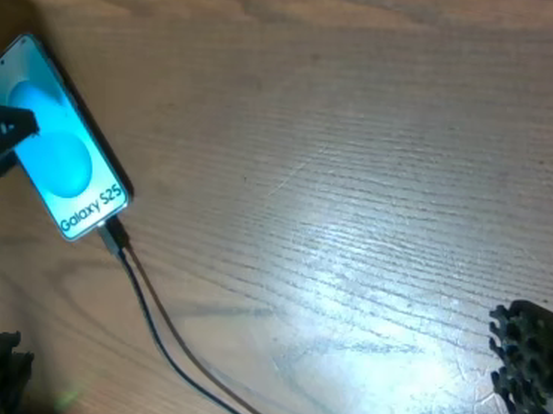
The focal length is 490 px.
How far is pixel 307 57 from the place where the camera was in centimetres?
26.7

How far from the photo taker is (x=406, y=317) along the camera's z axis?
0.954 ft

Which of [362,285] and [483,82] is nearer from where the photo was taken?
[483,82]

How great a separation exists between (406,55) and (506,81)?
0.159ft

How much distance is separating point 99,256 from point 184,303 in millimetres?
81

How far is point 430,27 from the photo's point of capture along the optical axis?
0.241 m

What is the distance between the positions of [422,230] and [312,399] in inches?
5.66

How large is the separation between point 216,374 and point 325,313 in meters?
0.107

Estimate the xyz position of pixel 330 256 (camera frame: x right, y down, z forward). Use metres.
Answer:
(0.032, 0.030, 0.298)

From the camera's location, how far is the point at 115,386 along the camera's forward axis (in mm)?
410

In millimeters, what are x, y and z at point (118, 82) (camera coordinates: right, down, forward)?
(-109, -85, 321)

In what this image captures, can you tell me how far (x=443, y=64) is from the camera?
24.4 cm

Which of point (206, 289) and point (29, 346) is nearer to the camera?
point (206, 289)

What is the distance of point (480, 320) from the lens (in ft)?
0.902

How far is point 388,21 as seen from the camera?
24.7 cm

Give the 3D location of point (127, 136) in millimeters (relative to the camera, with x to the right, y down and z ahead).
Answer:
(-105, -50, 330)

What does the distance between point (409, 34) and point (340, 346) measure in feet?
0.620

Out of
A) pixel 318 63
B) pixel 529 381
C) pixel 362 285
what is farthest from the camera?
pixel 362 285

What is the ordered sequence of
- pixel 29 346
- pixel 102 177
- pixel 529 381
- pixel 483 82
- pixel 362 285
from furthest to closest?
1. pixel 29 346
2. pixel 102 177
3. pixel 362 285
4. pixel 483 82
5. pixel 529 381

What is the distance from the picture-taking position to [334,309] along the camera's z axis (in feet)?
1.008

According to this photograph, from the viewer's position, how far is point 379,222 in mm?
280

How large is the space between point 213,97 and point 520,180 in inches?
6.91

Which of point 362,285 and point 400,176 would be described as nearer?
point 400,176
